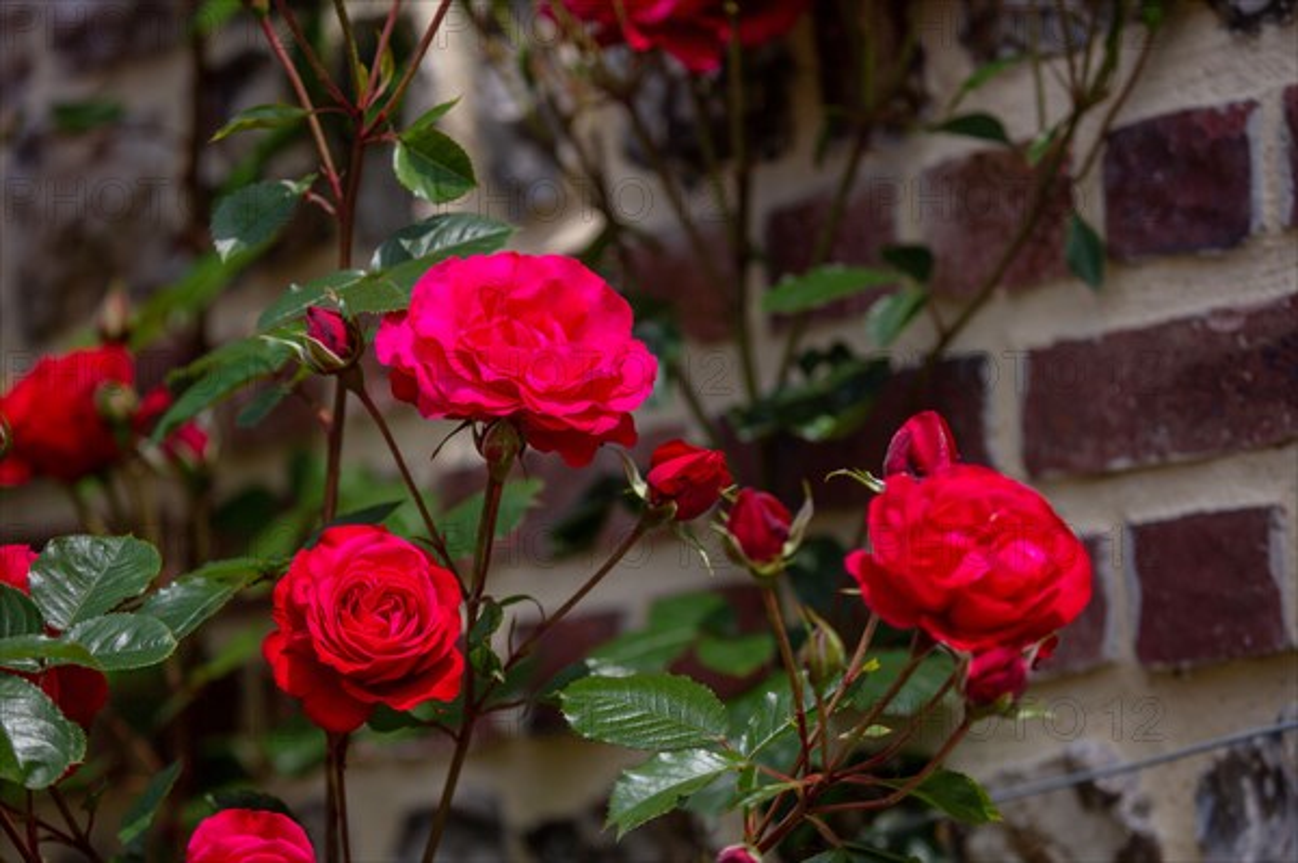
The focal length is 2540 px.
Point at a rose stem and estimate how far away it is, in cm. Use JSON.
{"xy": [407, 476], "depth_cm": 76.8}
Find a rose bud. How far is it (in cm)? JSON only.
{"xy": [758, 530], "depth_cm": 70.1}
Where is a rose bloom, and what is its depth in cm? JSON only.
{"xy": [522, 351], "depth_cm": 72.6}
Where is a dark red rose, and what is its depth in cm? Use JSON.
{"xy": [970, 561], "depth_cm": 67.6}
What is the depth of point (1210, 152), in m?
0.891
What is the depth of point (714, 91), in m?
1.065
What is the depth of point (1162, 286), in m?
0.905
